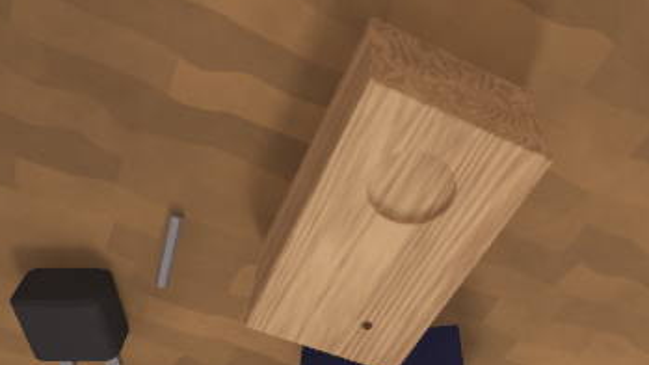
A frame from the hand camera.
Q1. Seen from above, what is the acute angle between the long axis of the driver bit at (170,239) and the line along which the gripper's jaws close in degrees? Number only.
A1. 69

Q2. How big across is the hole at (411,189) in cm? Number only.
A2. 3

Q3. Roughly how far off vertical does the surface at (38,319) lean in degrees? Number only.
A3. 90

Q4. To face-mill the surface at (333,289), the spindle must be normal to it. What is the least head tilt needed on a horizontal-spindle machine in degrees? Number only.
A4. 90

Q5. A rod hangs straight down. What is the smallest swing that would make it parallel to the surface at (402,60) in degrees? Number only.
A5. 0

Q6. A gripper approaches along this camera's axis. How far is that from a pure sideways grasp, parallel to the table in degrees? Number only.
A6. 56

